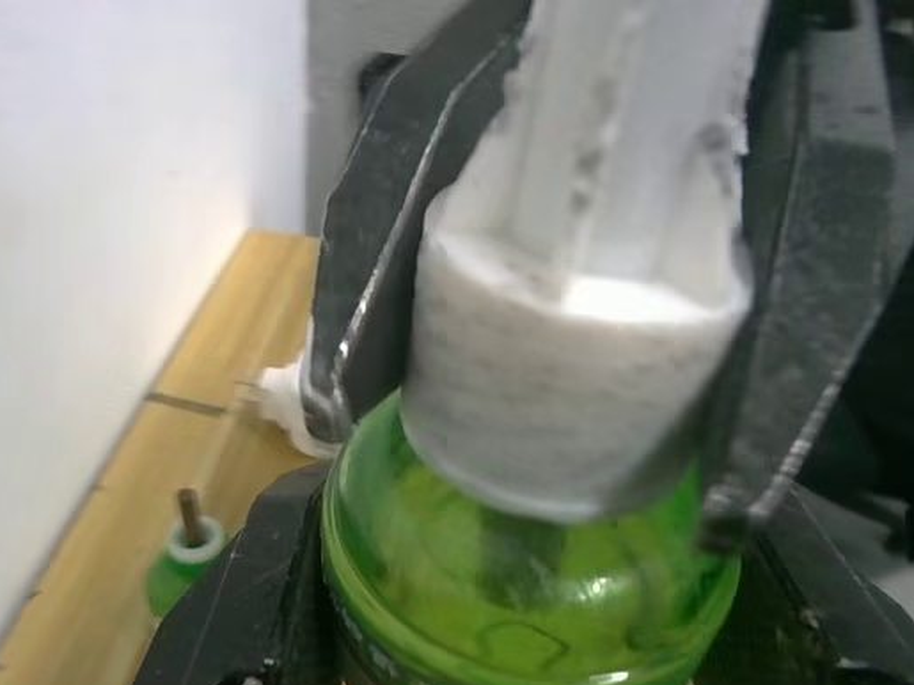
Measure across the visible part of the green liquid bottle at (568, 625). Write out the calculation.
True size: about 3.7 cm
Endpoints: (323, 563), (702, 659)
Apparent size = sqrt((702 - 323)^2 + (659 - 563)^2) = 391 px
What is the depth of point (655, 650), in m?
0.062
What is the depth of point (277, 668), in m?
0.059
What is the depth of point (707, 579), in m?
0.062
